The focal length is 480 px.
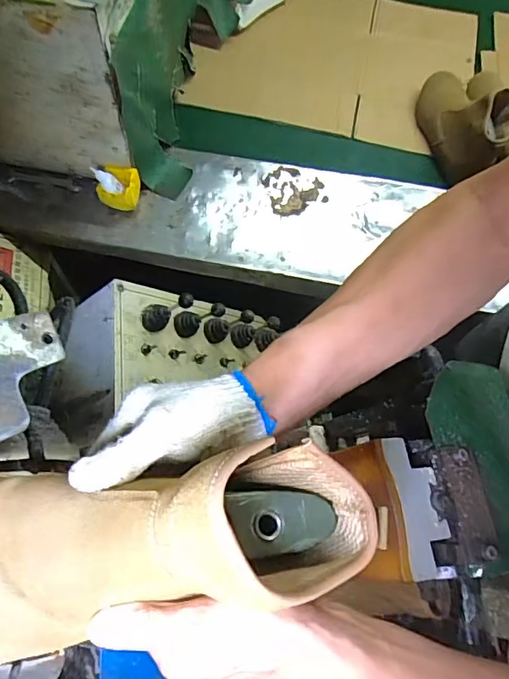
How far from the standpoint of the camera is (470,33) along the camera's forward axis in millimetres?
1081

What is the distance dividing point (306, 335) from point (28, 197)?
706 mm

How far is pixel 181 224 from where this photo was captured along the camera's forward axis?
83.2 cm

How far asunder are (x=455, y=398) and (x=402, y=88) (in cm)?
85.8

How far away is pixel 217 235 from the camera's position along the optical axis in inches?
32.94

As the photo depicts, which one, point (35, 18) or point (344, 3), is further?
point (344, 3)

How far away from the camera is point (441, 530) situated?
39.7 centimetres

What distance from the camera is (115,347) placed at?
0.643 m

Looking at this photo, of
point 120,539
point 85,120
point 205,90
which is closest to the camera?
point 120,539

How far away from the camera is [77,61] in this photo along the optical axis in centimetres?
60.9

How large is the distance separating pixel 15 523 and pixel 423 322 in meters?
0.315

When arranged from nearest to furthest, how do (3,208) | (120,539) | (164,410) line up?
(120,539), (164,410), (3,208)

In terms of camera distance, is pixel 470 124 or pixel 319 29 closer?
pixel 470 124

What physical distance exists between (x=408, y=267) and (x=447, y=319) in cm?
5.7

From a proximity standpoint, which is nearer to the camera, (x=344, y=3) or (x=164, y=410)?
(x=164, y=410)

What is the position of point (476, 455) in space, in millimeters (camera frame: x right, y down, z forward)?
(186, 96, 434)

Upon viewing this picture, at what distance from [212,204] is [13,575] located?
0.696 meters

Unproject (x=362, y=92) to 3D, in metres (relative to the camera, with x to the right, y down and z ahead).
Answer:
(0.232, -0.534, 1.025)

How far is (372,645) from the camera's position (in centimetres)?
30.6

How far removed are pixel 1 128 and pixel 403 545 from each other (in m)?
0.817

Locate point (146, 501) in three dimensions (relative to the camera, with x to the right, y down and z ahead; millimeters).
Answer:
(-62, 90, 277)

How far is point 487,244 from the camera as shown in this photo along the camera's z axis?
37.2cm

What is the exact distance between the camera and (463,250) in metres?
0.368
